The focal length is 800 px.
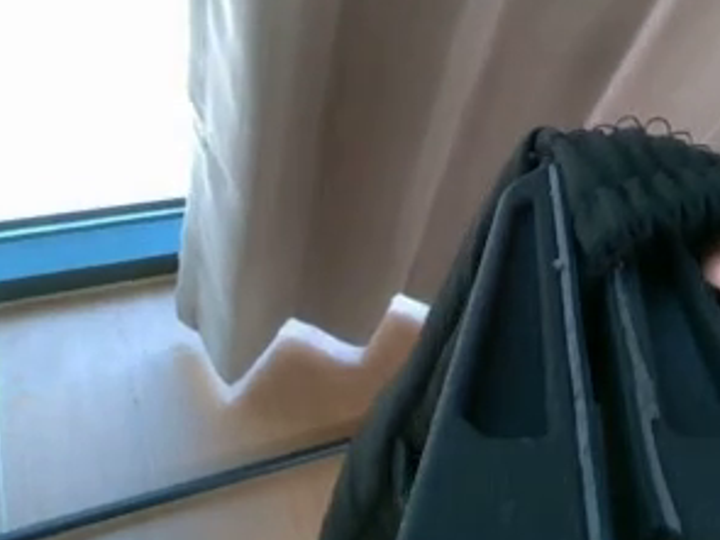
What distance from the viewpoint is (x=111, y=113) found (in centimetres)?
112.6

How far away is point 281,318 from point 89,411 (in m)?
0.276

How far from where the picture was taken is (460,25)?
71.7cm

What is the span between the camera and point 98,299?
1268mm

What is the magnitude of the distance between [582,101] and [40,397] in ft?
2.678

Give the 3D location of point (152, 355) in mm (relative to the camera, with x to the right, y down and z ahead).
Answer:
(-287, 119, 1230)

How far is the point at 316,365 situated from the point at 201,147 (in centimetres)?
50.2

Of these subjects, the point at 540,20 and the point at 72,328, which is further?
the point at 72,328

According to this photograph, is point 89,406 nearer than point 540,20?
No

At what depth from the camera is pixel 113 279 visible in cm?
127.2

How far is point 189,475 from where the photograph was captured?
3.751 ft

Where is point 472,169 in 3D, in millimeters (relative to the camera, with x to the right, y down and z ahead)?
(144, -129, 1009)

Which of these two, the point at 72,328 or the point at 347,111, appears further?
the point at 72,328

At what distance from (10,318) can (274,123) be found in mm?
643

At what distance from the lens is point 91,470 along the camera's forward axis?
3.708ft

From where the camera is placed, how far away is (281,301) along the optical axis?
3.748 ft

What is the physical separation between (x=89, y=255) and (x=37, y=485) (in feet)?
1.058

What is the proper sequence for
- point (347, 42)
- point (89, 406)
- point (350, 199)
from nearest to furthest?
point (347, 42) < point (350, 199) < point (89, 406)

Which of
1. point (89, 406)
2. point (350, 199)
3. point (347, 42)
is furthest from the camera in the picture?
point (89, 406)

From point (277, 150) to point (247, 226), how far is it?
4.13 inches

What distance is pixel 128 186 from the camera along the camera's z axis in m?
1.259

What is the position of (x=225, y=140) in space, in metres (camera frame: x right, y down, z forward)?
(-0.122, -0.124, 0.788)

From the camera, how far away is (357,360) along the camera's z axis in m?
1.273
